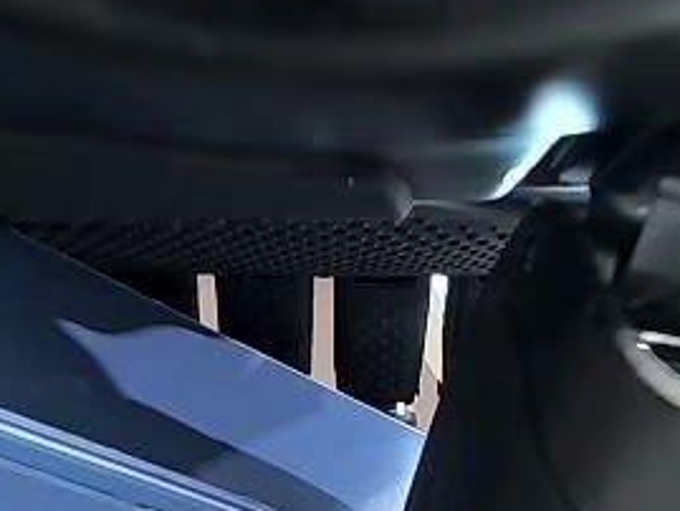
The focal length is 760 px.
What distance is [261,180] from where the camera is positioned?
6.1 cm

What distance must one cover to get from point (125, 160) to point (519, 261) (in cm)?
3.5

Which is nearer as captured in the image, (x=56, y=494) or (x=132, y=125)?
(x=132, y=125)

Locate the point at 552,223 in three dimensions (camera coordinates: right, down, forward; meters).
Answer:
(0.018, -0.002, 0.068)

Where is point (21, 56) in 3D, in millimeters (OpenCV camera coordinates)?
(-20, -12, 53)

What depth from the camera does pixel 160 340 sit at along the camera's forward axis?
4.32 inches

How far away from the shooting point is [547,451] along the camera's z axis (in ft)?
0.191

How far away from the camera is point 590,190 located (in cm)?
6.5

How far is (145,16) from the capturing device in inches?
1.96

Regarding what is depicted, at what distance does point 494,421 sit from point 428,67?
3.0cm

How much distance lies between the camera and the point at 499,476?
6.3 cm

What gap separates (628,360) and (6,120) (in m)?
0.047

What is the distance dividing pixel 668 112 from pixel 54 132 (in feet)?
0.143

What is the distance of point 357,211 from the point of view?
0.062 m

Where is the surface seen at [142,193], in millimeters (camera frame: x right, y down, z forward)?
(-16, -5, 63)

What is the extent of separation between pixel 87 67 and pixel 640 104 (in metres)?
0.037

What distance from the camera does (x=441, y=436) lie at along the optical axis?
0.074 m

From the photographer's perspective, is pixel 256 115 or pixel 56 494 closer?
pixel 256 115

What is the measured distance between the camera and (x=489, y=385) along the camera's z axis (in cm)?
6.7
